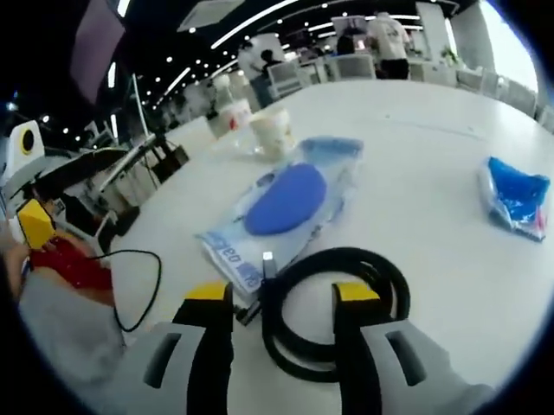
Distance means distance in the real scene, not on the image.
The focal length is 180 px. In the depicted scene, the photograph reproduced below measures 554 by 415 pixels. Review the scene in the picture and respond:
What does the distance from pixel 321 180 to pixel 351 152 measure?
5.4 centimetres

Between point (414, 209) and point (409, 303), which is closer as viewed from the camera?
point (409, 303)

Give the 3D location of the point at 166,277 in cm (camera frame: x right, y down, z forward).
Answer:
(-14.9, 9.6, 19.2)

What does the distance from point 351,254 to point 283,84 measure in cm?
291.0

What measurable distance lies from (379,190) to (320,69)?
3.79m

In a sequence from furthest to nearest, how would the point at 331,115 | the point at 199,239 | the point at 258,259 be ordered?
1. the point at 331,115
2. the point at 199,239
3. the point at 258,259

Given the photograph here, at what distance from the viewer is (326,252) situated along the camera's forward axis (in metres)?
0.14

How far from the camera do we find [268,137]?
0.28m

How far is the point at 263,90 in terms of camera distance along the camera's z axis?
289.1 centimetres

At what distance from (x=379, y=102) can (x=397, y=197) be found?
1.250 ft

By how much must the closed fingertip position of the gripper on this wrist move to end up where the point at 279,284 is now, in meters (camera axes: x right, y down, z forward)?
(-0.013, 0.007, 0.006)

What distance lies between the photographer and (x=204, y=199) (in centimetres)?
30.0

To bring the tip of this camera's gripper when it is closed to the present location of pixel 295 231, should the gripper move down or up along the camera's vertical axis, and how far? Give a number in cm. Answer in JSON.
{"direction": "up", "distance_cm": 2.9}

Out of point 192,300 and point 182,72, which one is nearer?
point 192,300

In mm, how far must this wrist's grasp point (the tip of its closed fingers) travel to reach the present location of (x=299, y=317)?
32

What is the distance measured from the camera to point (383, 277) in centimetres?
11.2

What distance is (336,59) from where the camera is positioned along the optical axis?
4.992 feet

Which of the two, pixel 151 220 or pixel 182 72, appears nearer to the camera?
pixel 151 220

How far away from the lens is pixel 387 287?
106 mm

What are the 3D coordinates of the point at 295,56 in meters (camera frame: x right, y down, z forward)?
(0.269, -2.703, 2.562)

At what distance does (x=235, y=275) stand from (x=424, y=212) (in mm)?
190

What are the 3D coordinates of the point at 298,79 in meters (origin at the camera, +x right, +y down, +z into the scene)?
(0.269, -1.933, 2.385)

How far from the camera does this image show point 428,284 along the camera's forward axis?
0.314ft

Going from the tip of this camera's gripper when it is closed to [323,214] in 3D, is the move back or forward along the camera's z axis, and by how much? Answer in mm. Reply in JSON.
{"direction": "forward", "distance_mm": 43}

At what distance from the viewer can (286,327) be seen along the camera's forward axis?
0.356 ft

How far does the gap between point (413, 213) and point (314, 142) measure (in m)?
0.16

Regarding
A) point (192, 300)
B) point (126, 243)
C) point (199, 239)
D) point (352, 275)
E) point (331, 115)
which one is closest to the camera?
point (192, 300)
